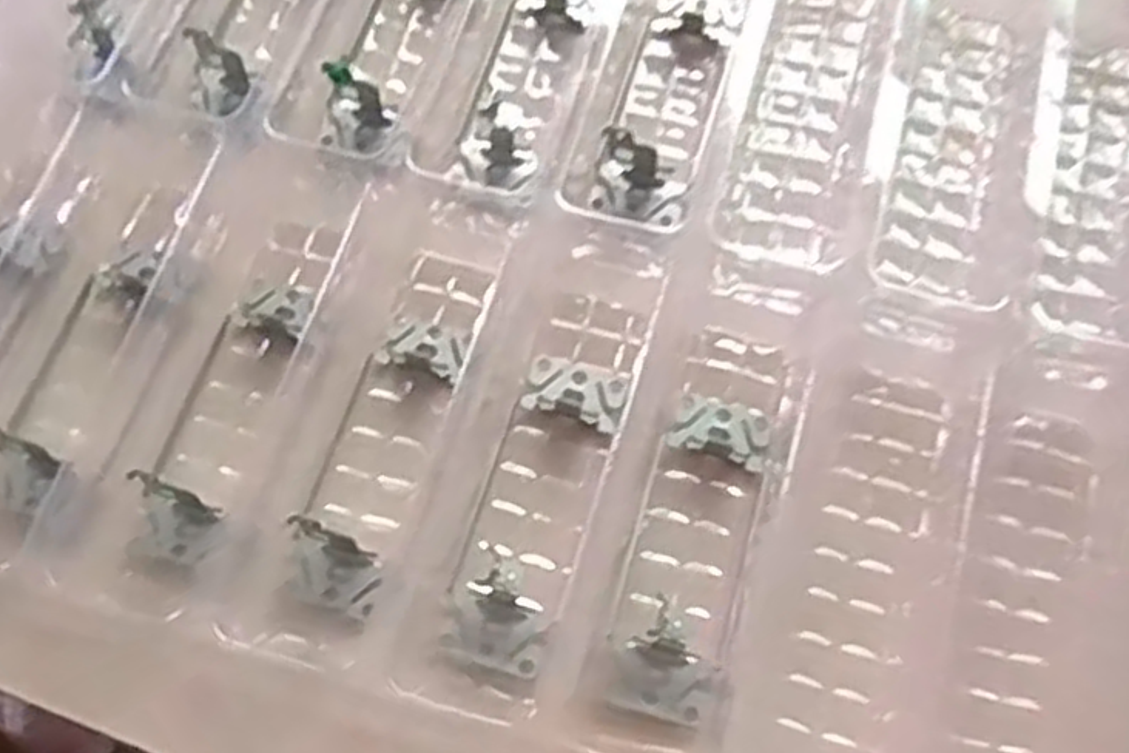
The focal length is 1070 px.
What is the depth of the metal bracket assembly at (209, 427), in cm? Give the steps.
Endpoints: (281, 284), (158, 565)
True size ≈ 9.9 cm
Size in the image = √((281 − 158)² + (565 − 284)²) = 307 px
Depth = focal length × true size / size in the image = 1070 × 9.9 / 307 = 34.5 cm
